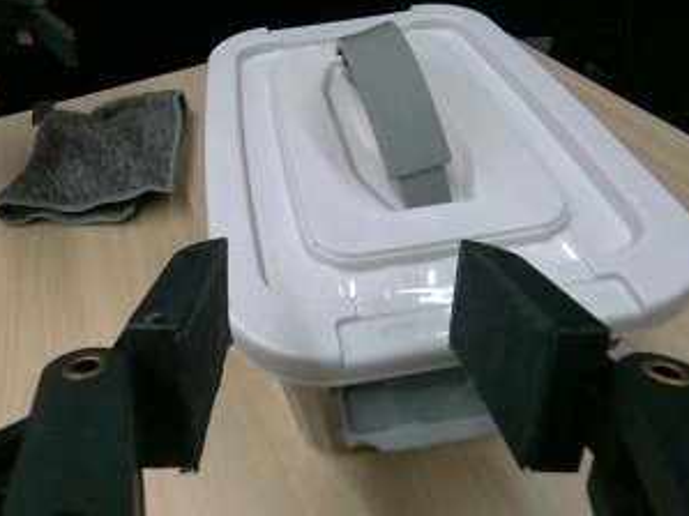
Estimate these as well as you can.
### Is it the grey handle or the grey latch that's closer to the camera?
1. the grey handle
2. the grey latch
2.

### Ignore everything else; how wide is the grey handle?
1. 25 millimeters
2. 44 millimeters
1.

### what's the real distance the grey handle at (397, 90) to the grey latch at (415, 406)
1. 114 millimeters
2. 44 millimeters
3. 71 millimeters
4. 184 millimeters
1.

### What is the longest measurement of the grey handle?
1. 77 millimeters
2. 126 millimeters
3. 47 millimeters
1.

